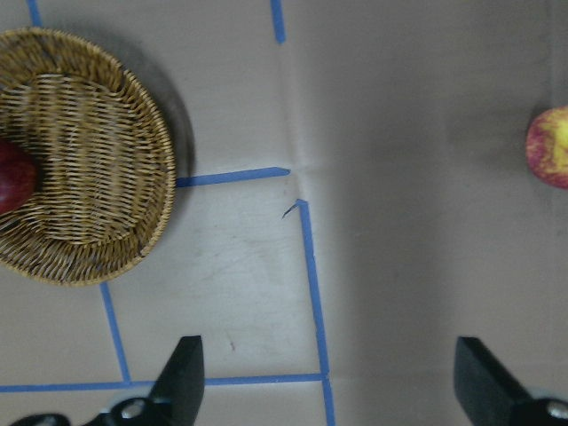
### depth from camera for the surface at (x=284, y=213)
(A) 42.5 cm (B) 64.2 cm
(A) 42.5 cm

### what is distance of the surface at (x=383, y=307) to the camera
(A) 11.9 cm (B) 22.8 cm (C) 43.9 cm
(C) 43.9 cm

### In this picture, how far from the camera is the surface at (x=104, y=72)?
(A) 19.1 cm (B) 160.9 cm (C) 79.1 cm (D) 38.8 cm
(D) 38.8 cm

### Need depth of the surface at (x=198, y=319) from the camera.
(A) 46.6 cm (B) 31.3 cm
(A) 46.6 cm

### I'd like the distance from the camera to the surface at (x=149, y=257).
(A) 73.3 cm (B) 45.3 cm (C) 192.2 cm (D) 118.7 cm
(B) 45.3 cm

